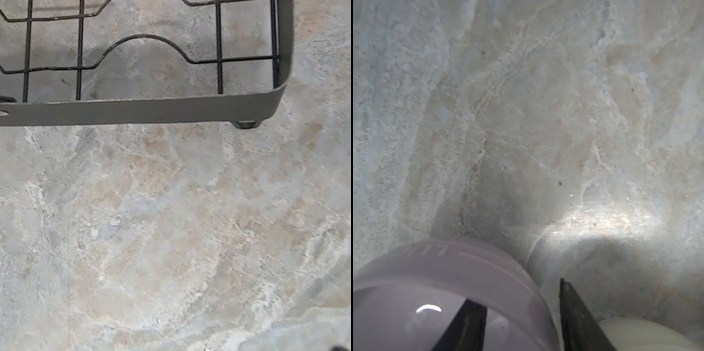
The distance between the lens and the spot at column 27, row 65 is 27.4 cm.
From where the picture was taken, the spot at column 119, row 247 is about 25.7 cm away.
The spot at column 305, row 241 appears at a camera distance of 24.5 cm.
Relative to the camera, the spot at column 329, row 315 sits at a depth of 23.9 cm.
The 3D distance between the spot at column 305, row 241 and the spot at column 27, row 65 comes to 22.2 cm.
